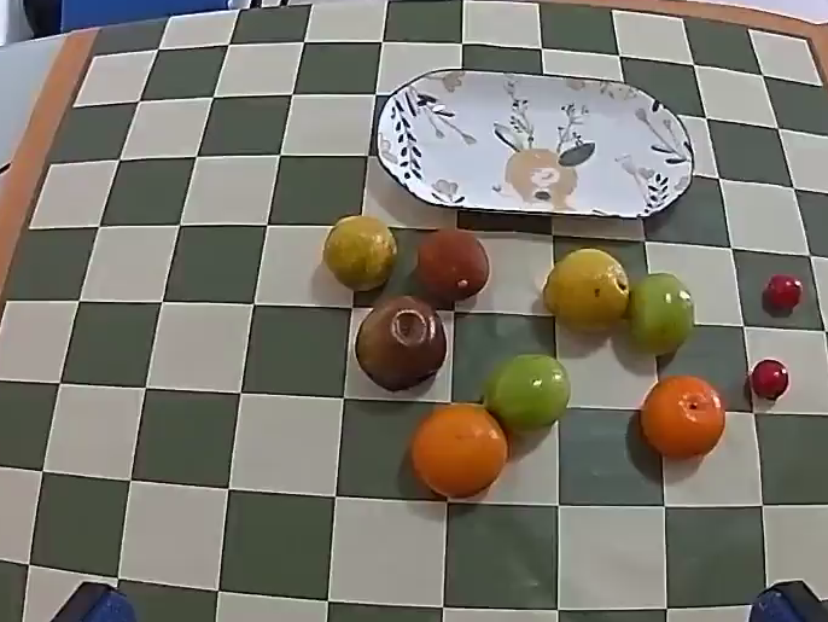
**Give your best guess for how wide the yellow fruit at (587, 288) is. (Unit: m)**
0.062 m

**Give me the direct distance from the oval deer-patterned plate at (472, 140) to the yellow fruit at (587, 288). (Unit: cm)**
Somewhere around 19.5 cm.

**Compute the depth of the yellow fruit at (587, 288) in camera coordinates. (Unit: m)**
Close to 0.534 m.

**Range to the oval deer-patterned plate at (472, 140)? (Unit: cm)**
I'd say 63.8 cm.

